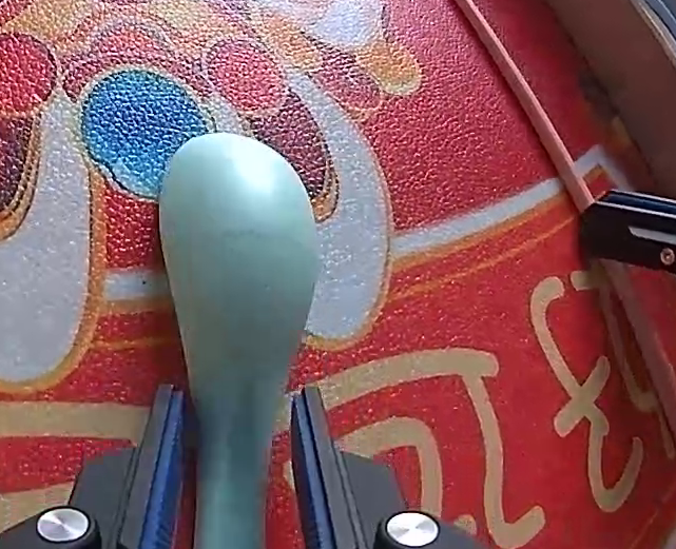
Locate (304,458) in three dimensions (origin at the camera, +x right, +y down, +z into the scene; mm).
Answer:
(-5, 30, 103)

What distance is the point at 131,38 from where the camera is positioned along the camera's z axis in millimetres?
161

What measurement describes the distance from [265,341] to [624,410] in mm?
136

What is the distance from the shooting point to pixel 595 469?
18.3 cm

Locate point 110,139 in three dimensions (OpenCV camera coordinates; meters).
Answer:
(-0.054, -0.032, 0.146)

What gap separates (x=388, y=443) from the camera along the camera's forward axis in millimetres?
152

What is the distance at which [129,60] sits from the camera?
158 mm

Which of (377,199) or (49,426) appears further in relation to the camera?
(377,199)

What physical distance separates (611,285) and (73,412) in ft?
0.597

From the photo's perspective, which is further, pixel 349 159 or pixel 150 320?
pixel 349 159

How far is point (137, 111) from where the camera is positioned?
0.153m

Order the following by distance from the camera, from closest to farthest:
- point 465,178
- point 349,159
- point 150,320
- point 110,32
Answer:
1. point 150,320
2. point 110,32
3. point 349,159
4. point 465,178

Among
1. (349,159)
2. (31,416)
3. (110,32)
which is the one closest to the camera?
(31,416)

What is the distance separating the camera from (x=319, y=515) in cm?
8.8

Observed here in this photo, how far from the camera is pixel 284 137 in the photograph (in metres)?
0.172

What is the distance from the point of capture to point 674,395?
21.3cm

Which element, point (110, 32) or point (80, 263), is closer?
point (80, 263)

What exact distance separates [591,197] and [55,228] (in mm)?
185

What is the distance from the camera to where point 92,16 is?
15.8cm

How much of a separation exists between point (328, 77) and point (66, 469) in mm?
133

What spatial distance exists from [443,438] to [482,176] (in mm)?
88

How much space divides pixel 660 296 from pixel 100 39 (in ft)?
0.714

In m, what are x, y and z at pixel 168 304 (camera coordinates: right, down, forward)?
(-0.037, 0.007, 0.138)
